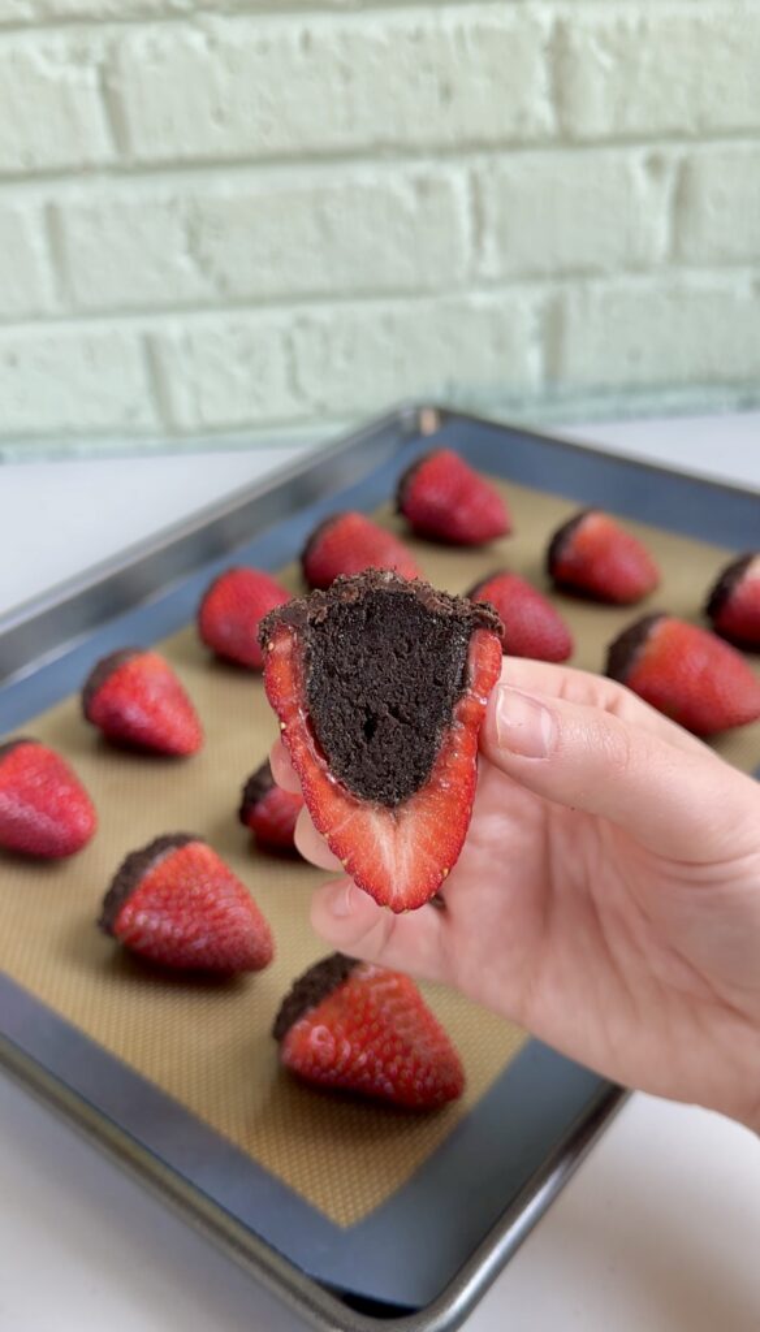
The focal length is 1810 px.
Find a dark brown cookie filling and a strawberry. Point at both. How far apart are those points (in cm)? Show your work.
Dark brown cookie filling: pixel (381, 677), depth ≈ 27.8 cm
Strawberry: pixel (384, 723), depth ≈ 27.9 cm
Difference in the image plane ≈ 0.7 cm
Depth difference = 27.9 - 27.8 = 0.1 cm
Straight-line distance = sqrt(difference in the image plane^2 + depth difference^2) = sqrt(0.7^2 + 0.1^2) = 0.7 cm
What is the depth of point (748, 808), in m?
0.278
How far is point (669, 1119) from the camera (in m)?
0.332
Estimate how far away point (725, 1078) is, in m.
0.304
